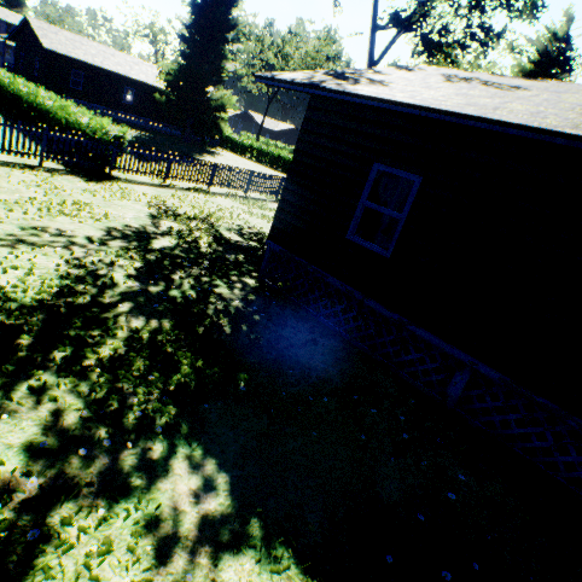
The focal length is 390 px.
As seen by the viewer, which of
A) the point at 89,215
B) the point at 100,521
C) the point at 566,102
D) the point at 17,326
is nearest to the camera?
the point at 100,521

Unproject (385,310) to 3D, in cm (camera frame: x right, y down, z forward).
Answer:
(177, 34, 747)

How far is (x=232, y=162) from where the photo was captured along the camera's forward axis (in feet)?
115

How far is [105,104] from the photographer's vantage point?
117 feet

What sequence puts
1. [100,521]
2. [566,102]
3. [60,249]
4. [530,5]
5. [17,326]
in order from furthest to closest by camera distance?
[530,5] > [60,249] > [566,102] > [17,326] > [100,521]

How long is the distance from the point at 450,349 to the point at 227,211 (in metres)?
11.2

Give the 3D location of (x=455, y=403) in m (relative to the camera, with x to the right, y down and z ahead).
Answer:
(2.84, 1.92, 7.08)

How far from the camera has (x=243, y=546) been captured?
368cm

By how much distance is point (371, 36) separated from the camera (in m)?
20.8

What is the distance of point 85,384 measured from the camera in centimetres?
472

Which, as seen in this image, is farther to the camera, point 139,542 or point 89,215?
point 89,215

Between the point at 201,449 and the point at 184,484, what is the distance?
0.49 metres

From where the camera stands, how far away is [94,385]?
476 centimetres

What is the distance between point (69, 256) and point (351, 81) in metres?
6.65

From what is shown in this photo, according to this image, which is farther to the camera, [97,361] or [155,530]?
[97,361]

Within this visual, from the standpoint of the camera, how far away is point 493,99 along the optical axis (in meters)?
6.37

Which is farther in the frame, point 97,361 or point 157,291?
point 157,291

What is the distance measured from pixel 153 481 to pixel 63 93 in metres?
40.0

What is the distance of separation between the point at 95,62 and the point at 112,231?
109 ft

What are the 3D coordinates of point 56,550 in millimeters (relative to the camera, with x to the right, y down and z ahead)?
(-1843, 2005, 3123)

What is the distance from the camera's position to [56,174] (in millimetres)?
12482

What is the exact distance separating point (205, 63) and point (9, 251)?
36.9 m

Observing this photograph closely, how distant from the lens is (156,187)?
51.1 feet
